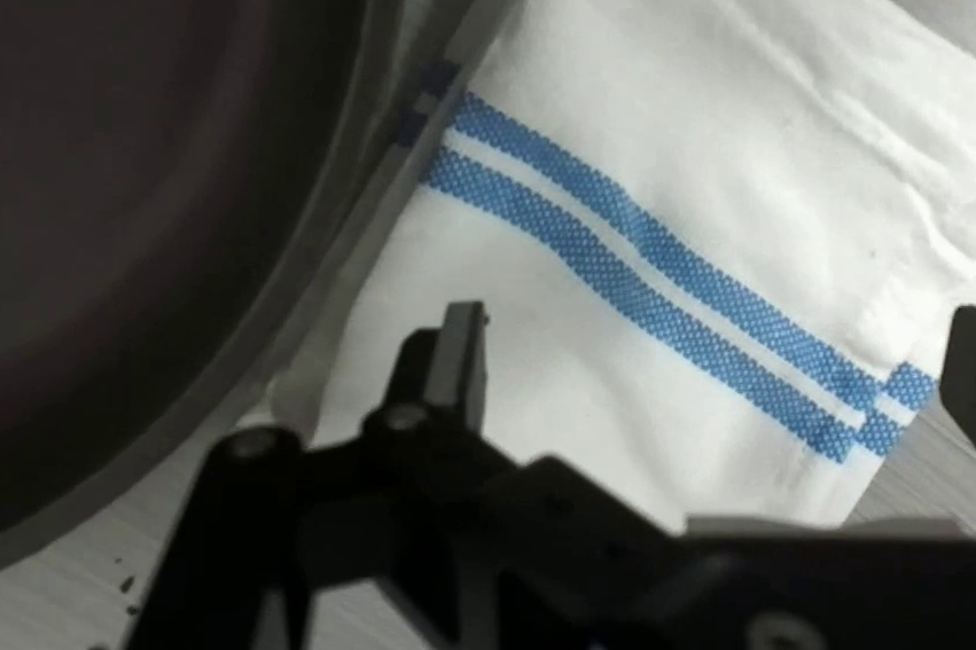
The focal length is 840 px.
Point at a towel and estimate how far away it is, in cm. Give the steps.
Location: (733, 172)
Endpoints: (425, 93), (906, 425)
Span in pixels = sqrt((906 - 425)^2 + (425 - 93)^2) = 584 px
Actual span: about 15.8 cm
Depth = focal length * actual span / span in pixels = 840 * 15.8 / 584 = 22.7 cm
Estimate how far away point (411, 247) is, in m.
0.209
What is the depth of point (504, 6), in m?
0.209
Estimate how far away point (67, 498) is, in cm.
16.9
